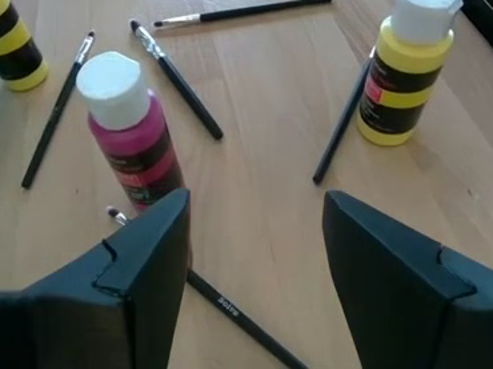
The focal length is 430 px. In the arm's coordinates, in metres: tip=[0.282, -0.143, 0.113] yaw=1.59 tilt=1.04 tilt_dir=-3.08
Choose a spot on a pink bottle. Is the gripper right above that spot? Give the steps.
Pink bottle: at (127, 123)
Spot straight below the gripper: (256, 334)
Gap right in the image ≈ -0.051 m
Gap up in the image ≈ 0.064 m
Image right, in the arm's axes = (cos(yaw), sin(yaw)) = (cos(1.59), sin(1.59)) = (-0.019, 1.000)
Image up, in the arm's axes = (-sin(yaw), cos(yaw)) = (-1.000, -0.019)
Move = gap right × image right + gap up × image up = -0.051 × (-0.019, 1.000) + 0.064 × (-1.000, -0.019) = (-0.063, -0.052) m
Target = tip + move = (0.282, -0.143) + (-0.063, -0.052) = (0.219, -0.195) m
Length of the move = √((-0.063)² + (-0.052)²) = 0.082 m
Lined up (within 0.02 m)? 0.082 ≥ 0.02, so no
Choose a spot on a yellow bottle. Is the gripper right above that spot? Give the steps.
Yellow bottle: at (417, 36)
Spot straight below the gripper: (256, 334)
Gap right in the image ≈ 0.079 m
Gap up in the image ≈ 0.104 m
Image right, in the arm's axes = (cos(yaw), sin(yaw)) = (cos(1.59), sin(1.59)) = (-0.019, 1.000)
Image up, in the arm's axes = (-sin(yaw), cos(yaw)) = (-1.000, -0.019)
Move = gap right × image right + gap up × image up = 0.079 × (-0.019, 1.000) + 0.104 × (-1.000, -0.019) = (-0.106, 0.077) m
Target = tip + move = (0.282, -0.143) + (-0.106, 0.077) = (0.176, -0.066) m
Length of the move = √((-0.106)² + 0.077²) = 0.131 m
Lined up (within 0.02 m)? 0.131 ≥ 0.02, so no
